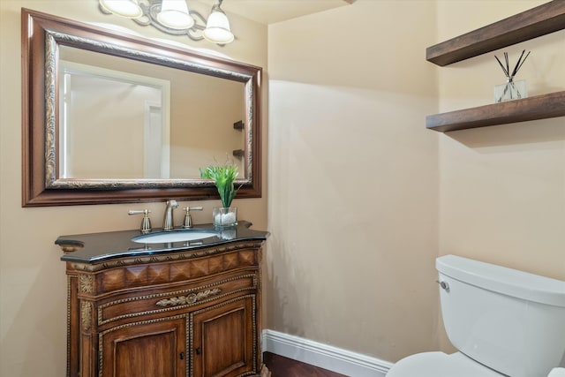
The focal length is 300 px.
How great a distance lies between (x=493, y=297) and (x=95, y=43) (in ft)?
6.88

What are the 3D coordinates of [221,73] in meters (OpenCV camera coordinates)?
(-0.39, -0.73, 1.89)

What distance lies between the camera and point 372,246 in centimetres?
172

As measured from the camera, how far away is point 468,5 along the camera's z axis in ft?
4.73

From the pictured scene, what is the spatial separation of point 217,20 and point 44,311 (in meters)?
1.71

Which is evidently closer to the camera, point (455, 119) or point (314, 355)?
point (455, 119)

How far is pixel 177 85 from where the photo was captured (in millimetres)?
1764

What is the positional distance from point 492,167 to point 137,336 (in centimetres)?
170

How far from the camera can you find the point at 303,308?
1.96 meters

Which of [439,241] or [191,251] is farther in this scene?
[439,241]

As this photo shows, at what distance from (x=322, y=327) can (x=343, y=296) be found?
27 centimetres

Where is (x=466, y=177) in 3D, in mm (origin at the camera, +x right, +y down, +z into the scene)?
(908, -52, 1464)

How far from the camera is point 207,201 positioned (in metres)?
1.86

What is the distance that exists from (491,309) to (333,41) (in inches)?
64.0

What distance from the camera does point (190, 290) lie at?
1267 millimetres

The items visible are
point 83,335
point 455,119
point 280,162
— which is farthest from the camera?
point 280,162

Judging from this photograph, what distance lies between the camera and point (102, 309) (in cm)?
110

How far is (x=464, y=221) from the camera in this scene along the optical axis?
1474mm

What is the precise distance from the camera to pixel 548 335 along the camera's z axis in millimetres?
1011

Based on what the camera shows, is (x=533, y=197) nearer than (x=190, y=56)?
Yes

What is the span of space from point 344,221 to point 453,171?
641mm

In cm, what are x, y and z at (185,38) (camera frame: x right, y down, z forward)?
(-57, -89, 175)

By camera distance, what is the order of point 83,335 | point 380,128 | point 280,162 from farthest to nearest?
point 280,162, point 380,128, point 83,335
